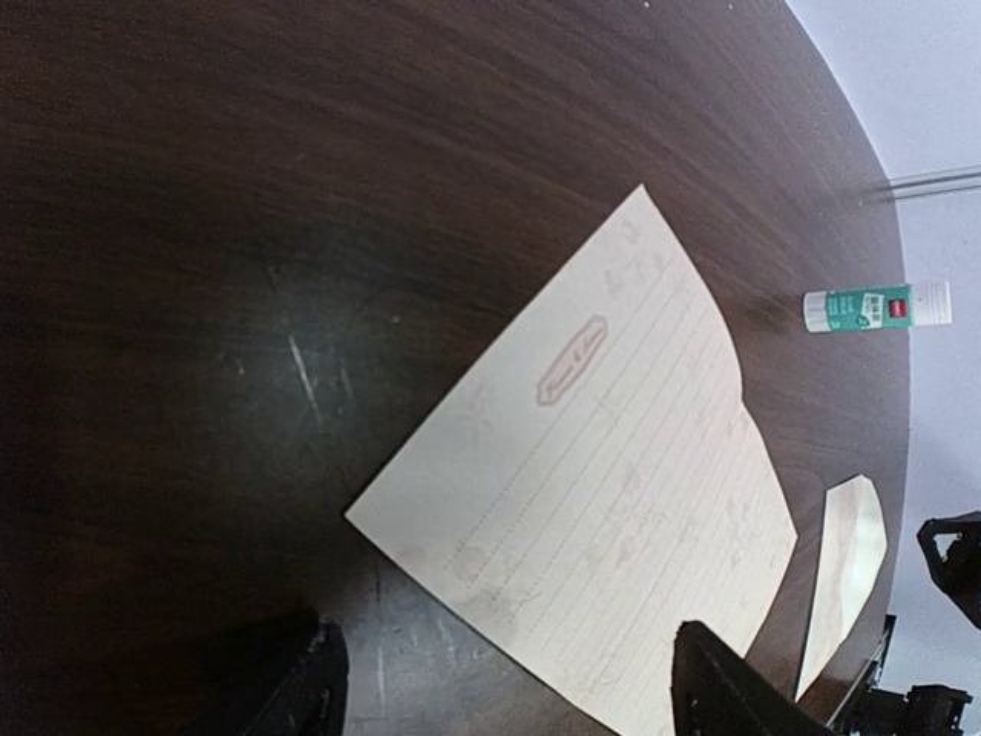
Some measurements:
To line the gripper up with the teal glue stick, it needs to move 21.3 centimetres right.
Measured from the camera, the sheet at (584, 499) is 14.1 centimetres away.
The fingertips would come level with the teal glue stick after a forward move of 15.0 centimetres.
Relative to the gripper, the sheet at (584, 499) is on the right.
The TCP, moving up or down in the tool frame to center on the teal glue stick, needs to go 3.6 centimetres up.
